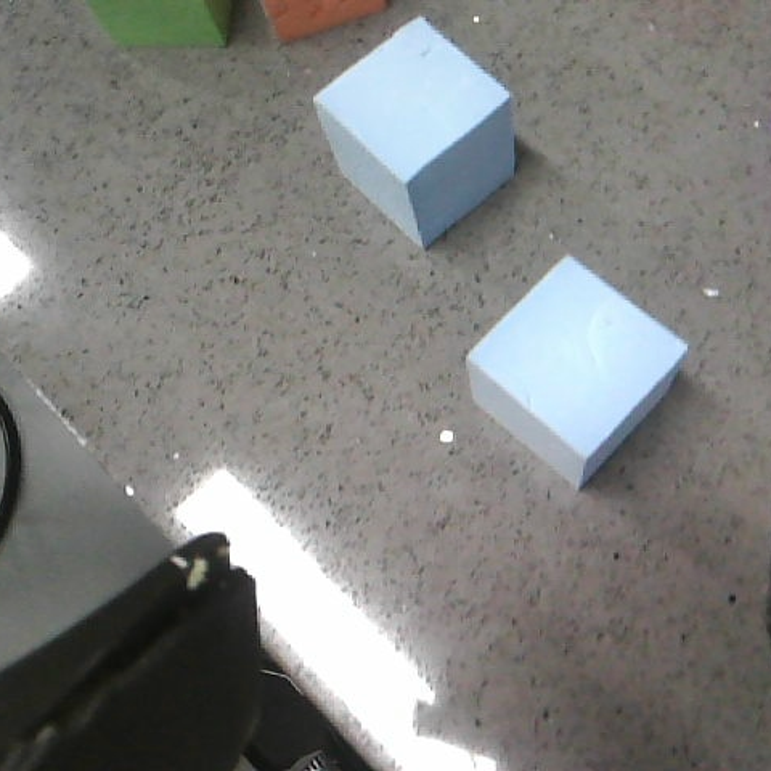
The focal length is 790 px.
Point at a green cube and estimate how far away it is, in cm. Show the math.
Pixel: (191, 24)
Opposite edges: (101, 23), (228, 23)
Apparent size = 228 − 101 = 127 px
Physical size ≈ 6.2 cm
Depth = focal length × physical size / apparent size = 790 × 6.2 / 127 = 38.6 cm
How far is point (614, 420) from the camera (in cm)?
28.0
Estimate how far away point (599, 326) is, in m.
0.292
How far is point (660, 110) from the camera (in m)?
0.394
